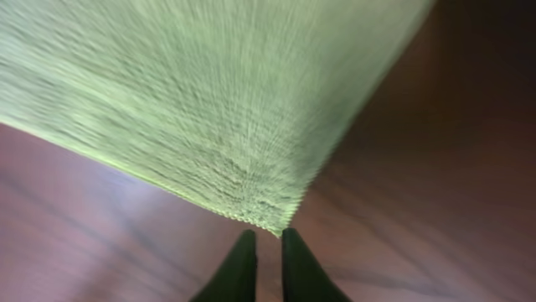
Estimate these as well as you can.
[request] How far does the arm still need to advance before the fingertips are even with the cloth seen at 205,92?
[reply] Roughly 4.7 cm ahead of the tips.
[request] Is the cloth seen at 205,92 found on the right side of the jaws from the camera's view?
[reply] No.
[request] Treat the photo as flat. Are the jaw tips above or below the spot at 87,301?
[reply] The jaw tips appear above the spot at 87,301 in the photo.
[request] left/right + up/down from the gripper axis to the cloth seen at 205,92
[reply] It's 2.6 cm left and 4.4 cm up.
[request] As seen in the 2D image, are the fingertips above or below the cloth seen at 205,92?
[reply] The fingertips appear below the cloth seen at 205,92 in the 2D image.
